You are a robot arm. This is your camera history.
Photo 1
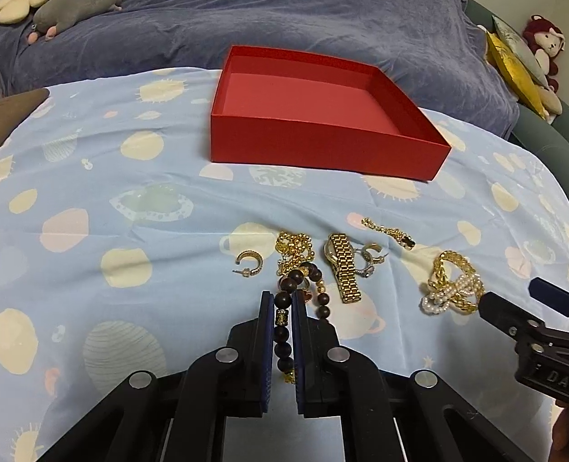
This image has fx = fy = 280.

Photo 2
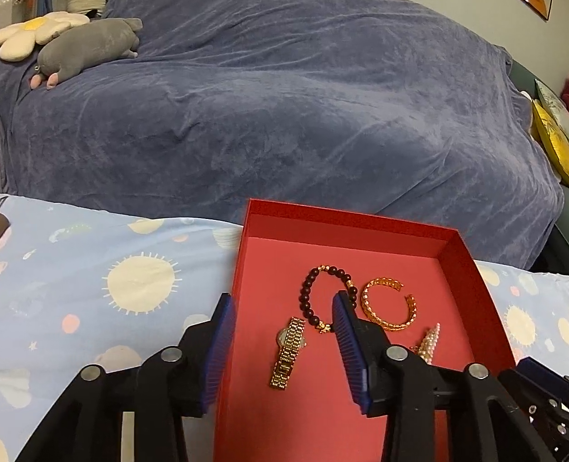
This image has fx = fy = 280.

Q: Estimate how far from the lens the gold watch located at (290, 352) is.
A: approximately 20.2 cm
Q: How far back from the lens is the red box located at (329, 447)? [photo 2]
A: approximately 15.5 cm
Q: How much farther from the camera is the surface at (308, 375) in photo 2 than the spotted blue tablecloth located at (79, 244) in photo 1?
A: 2.9 cm
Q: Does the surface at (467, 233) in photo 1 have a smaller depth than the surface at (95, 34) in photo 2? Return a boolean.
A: true
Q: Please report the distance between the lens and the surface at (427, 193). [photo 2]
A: approximately 70.7 cm
